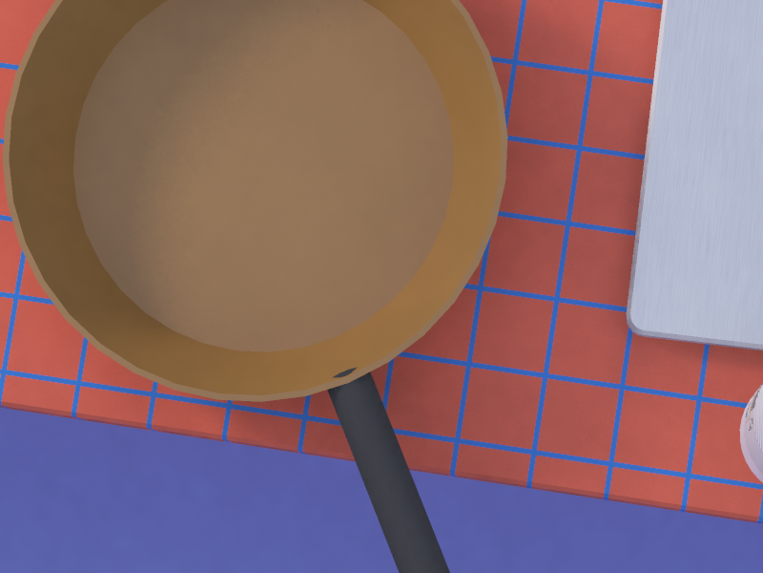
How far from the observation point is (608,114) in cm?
145.7

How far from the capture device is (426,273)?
4.728 feet

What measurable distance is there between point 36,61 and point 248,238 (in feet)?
0.435

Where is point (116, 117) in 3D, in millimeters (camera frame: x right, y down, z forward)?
(-129, -82, 1469)

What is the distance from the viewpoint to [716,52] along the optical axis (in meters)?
1.443

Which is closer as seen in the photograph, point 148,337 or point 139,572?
point 148,337

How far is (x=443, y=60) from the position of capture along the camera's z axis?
4.754 feet

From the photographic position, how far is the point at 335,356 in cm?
143.0

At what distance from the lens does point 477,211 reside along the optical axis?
1.424 m

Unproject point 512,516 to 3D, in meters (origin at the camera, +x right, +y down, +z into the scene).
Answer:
(0.089, 0.156, 2.051)

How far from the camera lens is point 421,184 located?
1.455m

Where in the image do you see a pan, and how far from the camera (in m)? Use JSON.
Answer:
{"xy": [261, 198], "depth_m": 1.460}

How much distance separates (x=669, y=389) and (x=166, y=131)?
274 millimetres

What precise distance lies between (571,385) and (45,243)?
261mm

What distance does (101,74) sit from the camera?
4.828ft

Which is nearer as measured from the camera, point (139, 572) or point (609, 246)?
point (609, 246)

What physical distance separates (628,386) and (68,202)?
285mm
